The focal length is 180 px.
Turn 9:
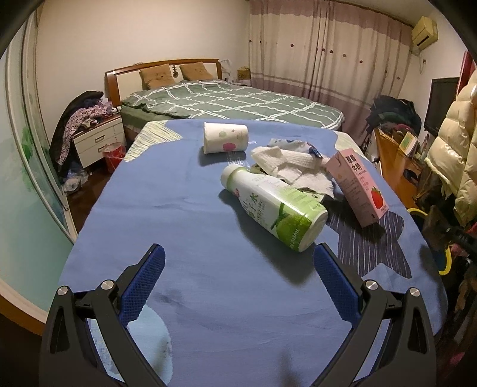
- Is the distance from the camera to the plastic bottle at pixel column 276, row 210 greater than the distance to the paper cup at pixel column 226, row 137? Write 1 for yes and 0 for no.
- 0
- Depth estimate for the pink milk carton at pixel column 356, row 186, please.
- About 0.224 meters.
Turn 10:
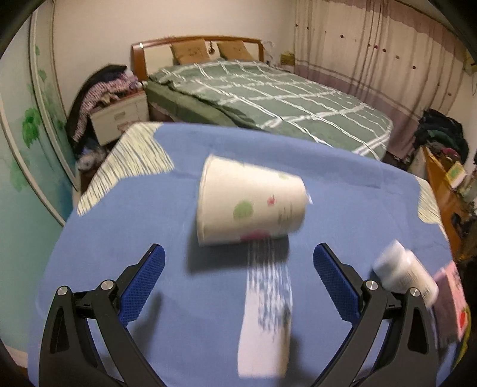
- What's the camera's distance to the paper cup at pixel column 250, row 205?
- About 0.135 meters.
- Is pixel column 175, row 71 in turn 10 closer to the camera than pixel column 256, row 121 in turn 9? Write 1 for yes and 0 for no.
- 0
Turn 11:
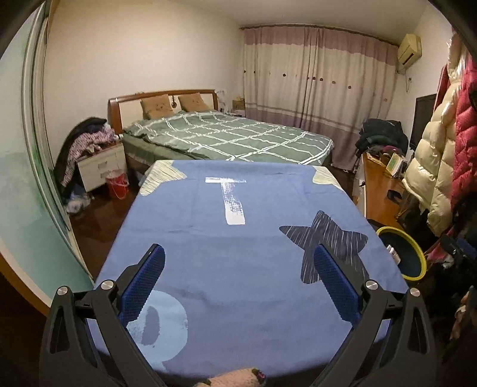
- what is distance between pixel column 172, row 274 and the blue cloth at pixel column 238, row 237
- About 0.144 meters.
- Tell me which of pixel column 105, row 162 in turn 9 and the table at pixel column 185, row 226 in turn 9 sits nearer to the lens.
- The table at pixel column 185, row 226 in turn 9.
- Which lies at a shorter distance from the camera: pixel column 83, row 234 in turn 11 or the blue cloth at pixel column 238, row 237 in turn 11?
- The blue cloth at pixel column 238, row 237 in turn 11.
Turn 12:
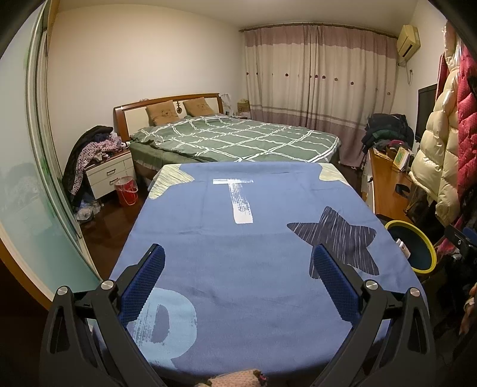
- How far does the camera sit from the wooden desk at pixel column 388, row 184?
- About 0.930 meters.
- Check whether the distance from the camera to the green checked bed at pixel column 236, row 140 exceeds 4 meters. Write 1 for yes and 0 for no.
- 0
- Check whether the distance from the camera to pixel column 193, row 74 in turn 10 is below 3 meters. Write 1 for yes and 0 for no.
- 1
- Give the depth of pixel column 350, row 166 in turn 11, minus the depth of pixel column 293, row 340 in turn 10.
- 2.501 meters.
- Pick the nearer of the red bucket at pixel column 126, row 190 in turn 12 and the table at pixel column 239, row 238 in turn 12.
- The table.
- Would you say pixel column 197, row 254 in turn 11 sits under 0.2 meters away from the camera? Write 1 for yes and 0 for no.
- 0
